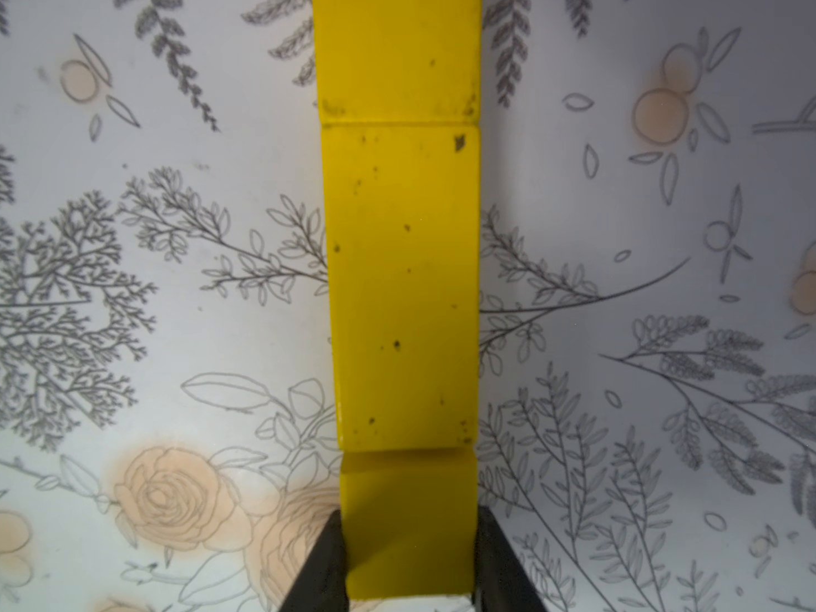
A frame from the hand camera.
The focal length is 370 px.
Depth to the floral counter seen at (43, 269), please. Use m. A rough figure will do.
0.09 m
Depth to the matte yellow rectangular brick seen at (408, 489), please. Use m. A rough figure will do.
0.08 m
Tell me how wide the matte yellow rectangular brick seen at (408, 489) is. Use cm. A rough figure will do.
3 cm
